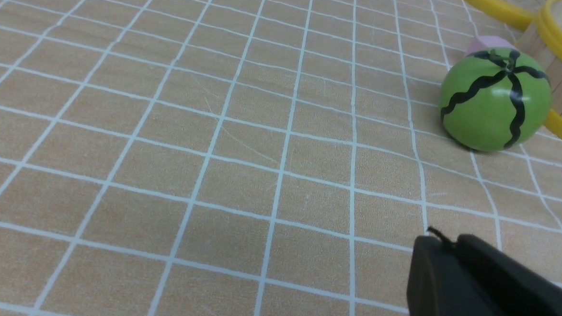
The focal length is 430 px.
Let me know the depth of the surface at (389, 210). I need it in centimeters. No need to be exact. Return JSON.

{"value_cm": 28}

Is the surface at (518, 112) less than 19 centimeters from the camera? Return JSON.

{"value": false}

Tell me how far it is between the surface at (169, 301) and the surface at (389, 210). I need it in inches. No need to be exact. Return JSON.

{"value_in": 6}

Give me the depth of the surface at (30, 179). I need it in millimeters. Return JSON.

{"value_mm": 238}

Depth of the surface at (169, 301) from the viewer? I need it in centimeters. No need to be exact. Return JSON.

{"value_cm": 21}

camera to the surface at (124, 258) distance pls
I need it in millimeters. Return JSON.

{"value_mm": 218}

